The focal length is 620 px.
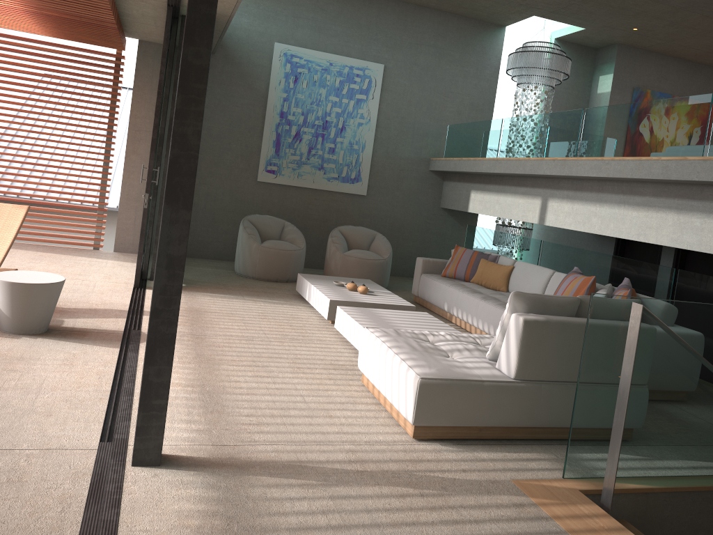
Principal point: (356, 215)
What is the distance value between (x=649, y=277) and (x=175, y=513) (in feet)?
18.0

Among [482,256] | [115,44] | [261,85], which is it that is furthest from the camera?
[261,85]

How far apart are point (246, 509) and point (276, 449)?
22.9 inches

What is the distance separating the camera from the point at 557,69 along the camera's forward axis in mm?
9540

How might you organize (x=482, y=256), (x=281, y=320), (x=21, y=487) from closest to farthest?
1. (x=21, y=487)
2. (x=281, y=320)
3. (x=482, y=256)

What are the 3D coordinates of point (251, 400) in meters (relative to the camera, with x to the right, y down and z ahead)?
(-0.63, 1.10, 3.69)

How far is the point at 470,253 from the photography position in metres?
7.47

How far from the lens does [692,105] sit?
17.6 ft

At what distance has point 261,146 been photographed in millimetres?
9124

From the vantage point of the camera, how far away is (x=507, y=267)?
279 inches

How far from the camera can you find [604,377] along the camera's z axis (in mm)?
3212

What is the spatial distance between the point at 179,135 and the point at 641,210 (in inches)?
189

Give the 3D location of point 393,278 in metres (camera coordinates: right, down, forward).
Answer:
(0.58, 0.98, 9.68)

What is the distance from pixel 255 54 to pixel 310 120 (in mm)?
1235

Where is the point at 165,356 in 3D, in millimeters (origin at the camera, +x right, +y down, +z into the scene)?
(-842, 618, 2710)

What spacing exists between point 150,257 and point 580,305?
6.29 m

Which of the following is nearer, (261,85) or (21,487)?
(21,487)

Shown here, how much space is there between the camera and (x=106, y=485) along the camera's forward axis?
2.52m

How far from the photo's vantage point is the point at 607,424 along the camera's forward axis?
3.25 m

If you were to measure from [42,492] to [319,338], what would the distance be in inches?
121

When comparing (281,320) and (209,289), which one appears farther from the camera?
(209,289)

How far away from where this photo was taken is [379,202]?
32.0 feet
